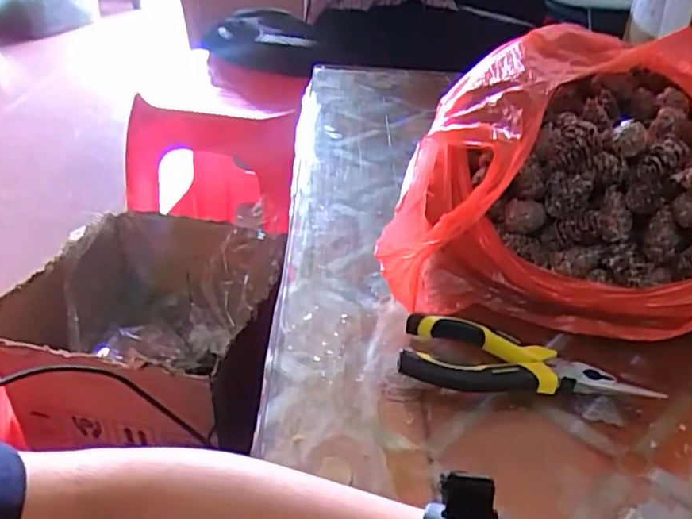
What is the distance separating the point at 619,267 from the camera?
0.376 m

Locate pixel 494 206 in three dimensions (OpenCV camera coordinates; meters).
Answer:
(0.100, -0.036, 0.405)

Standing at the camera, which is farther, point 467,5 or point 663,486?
point 467,5

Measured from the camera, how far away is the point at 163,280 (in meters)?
0.967

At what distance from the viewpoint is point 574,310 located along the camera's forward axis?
39.6 cm

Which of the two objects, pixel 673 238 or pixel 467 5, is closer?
pixel 673 238

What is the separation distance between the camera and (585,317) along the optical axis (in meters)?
0.396

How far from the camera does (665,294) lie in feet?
1.197

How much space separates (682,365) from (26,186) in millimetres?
1702

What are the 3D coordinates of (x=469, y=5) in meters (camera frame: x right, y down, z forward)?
(0.256, -0.525, 1.240)

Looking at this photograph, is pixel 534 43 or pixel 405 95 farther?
pixel 405 95

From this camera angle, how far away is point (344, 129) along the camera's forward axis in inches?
27.29

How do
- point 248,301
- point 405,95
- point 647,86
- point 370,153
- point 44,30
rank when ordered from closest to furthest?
1. point 647,86
2. point 370,153
3. point 405,95
4. point 248,301
5. point 44,30

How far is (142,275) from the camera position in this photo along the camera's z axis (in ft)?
3.145

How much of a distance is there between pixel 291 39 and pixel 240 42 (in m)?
0.113

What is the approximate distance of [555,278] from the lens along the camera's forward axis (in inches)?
15.23

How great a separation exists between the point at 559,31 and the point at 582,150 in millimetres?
147

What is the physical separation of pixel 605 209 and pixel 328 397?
8.39 inches

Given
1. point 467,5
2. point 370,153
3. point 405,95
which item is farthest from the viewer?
point 467,5

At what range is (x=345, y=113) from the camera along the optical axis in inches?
28.55

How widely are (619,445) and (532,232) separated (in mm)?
141

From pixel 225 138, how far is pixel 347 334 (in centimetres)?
63.7

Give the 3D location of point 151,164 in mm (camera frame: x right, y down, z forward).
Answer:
(-317, -156, 1019)
